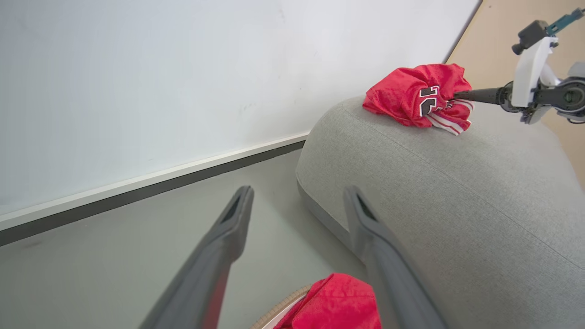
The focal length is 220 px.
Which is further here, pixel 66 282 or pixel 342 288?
pixel 66 282

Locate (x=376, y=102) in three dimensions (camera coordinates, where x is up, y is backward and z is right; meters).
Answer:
(0.136, -0.415, 0.155)

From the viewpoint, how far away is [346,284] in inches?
13.01

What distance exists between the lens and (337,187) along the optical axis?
478mm

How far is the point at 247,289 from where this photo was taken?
45.1 centimetres

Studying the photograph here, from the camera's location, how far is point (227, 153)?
0.645 metres

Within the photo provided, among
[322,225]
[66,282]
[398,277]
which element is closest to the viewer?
[398,277]

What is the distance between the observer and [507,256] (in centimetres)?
31.1

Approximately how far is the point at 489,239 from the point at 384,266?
37.9 centimetres

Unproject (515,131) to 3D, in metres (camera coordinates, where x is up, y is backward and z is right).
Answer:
(0.100, -0.493, 0.515)

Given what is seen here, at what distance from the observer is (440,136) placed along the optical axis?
407 mm

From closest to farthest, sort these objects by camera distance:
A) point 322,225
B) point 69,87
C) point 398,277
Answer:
1. point 398,277
2. point 69,87
3. point 322,225

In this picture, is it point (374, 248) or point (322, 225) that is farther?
point (322, 225)

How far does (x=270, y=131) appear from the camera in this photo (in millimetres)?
721

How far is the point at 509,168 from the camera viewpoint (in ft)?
1.222

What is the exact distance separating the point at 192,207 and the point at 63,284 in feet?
0.893

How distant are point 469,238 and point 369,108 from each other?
280mm

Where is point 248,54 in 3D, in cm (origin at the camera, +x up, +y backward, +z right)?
(27.1, -49.7, -10.1)

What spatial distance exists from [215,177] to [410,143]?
1.691 ft

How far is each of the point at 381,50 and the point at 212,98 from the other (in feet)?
2.269

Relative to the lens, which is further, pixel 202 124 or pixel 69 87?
pixel 202 124

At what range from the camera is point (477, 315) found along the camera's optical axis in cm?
35.1

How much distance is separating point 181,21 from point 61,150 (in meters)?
0.305
